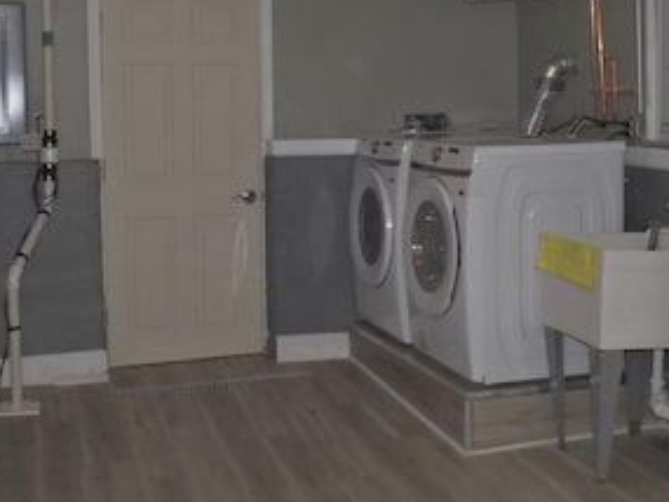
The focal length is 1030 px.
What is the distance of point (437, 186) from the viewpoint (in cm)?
433

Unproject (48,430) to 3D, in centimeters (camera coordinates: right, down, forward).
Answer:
(-122, 76, 448)

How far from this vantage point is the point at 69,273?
512 centimetres

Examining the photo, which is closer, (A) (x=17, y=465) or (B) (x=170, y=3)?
(A) (x=17, y=465)

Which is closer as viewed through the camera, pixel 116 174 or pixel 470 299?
pixel 470 299

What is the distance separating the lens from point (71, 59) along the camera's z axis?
503 centimetres

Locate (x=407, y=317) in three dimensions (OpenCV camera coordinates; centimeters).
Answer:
(33, 30, 477)

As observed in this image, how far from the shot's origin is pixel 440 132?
5.20m

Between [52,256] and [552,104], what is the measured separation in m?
2.63

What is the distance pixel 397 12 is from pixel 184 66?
1.20 metres

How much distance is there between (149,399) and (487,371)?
163cm

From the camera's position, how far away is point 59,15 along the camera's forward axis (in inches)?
196

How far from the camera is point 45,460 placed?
4.11 metres

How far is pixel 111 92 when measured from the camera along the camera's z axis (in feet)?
16.8

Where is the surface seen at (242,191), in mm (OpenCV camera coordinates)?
(-481, -318, 5407)

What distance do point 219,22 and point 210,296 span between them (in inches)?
56.4

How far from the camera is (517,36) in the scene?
5.71 metres

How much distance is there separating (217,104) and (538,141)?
5.91 feet

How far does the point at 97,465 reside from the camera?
406cm

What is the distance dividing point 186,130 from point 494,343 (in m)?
2.03

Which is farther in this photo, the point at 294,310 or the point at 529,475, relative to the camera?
the point at 294,310
